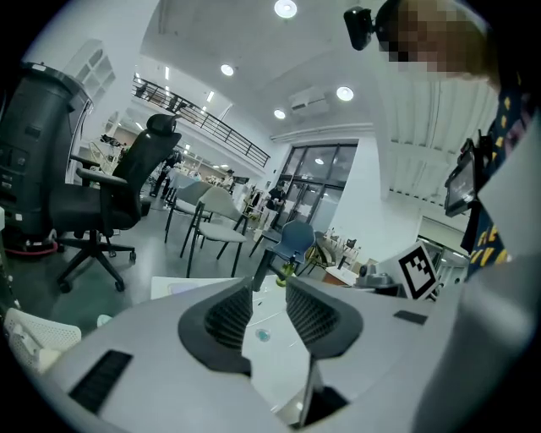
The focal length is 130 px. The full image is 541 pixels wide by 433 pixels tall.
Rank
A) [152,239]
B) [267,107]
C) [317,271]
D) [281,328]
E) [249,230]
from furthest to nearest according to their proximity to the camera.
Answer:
[267,107], [249,230], [317,271], [152,239], [281,328]

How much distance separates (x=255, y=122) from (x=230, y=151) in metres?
2.111

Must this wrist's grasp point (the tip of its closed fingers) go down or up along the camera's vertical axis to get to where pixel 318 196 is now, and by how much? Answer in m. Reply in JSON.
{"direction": "up", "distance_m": 0.772}

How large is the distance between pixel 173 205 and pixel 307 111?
547.9 centimetres

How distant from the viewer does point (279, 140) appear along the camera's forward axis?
19.953 feet

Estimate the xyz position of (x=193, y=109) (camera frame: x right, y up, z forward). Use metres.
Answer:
(-2.932, 4.158, 3.672)

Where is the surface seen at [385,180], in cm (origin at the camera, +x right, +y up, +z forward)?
(245.6, 75.9, 211.9)

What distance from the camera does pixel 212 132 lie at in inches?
182.81

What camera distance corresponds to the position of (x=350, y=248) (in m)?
2.629

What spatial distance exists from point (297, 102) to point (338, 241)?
4.736m

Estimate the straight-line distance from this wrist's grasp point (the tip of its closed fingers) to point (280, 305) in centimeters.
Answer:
47.5

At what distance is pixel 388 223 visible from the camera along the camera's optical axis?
8.469 feet

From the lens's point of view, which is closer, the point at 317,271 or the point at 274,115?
the point at 317,271

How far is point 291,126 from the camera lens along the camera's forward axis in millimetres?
5357

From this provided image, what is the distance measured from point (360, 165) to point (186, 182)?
15.338ft

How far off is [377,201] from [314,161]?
118.18 inches

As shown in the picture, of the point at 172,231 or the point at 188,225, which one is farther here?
the point at 188,225

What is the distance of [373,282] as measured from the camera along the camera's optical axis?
0.432 feet

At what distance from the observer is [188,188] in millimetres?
1136

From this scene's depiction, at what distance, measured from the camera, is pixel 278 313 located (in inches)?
18.75

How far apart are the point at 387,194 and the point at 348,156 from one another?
215.8cm

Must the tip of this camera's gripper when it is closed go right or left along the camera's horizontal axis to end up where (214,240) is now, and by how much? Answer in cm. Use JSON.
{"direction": "left", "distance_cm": 41.7}

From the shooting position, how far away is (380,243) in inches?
102.87

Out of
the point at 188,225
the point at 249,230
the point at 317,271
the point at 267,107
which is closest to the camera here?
the point at 188,225

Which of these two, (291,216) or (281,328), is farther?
(291,216)

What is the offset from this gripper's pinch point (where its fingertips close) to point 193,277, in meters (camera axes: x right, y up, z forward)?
(-0.656, -0.471, 0.822)

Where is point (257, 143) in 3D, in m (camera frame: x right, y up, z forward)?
(-0.604, 3.657, 5.885)
